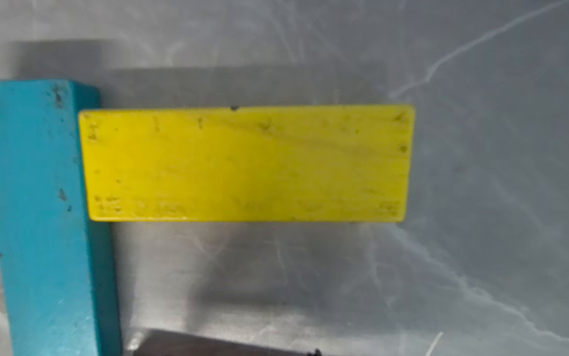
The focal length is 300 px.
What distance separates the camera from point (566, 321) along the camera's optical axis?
114mm

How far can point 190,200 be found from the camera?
8.2 centimetres

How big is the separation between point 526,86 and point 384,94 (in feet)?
0.136

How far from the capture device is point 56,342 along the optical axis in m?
0.084

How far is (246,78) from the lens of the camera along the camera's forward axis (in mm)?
95

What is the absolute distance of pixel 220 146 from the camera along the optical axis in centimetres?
8.2

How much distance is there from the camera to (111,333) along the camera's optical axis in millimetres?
92

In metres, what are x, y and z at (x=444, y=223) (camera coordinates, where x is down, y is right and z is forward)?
(0.014, 0.051, 0.106)

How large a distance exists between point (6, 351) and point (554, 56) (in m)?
0.206

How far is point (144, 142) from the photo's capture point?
80 millimetres

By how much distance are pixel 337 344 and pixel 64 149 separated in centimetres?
10.6

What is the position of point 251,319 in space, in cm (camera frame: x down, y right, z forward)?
(4.7, -1.2, 10.4)

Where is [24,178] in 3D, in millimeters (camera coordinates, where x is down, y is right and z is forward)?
(0, -75, 77)

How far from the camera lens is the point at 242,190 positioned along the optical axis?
8.4cm

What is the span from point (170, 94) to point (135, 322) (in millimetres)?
76

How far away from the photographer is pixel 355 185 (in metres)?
0.087

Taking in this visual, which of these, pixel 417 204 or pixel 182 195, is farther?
pixel 417 204

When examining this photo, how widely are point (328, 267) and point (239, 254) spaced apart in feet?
0.101

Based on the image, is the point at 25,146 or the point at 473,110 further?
the point at 473,110

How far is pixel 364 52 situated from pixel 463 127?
0.122ft

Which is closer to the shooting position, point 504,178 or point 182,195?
point 182,195
